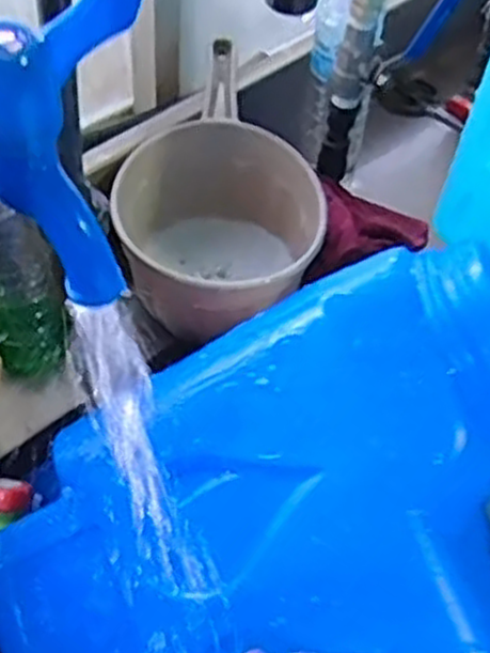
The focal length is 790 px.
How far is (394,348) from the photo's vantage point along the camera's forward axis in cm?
43.4

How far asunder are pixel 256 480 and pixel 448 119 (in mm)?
607

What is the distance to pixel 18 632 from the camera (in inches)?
20.09

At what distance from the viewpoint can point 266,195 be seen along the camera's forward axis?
2.406 feet

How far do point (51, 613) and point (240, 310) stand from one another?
0.902 ft

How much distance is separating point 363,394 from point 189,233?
0.355 metres

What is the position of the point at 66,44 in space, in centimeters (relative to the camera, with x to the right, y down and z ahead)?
(-5.5, -8.4, 26.1)

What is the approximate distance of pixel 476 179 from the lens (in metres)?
0.575

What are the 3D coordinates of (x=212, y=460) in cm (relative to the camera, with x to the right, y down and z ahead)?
(-1.9, 7.9, 46.1)

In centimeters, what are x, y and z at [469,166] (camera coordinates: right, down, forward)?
(15.1, -10.4, 58.3)

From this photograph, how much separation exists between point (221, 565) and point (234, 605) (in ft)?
0.078

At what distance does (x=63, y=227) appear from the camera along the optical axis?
0.275 metres

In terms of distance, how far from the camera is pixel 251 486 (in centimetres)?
44.3

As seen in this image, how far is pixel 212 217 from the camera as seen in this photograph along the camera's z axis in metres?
0.774

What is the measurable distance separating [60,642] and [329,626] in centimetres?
19.2

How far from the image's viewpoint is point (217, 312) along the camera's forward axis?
636mm

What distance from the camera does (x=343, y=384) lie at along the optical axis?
16.91 inches

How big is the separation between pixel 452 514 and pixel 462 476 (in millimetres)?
22
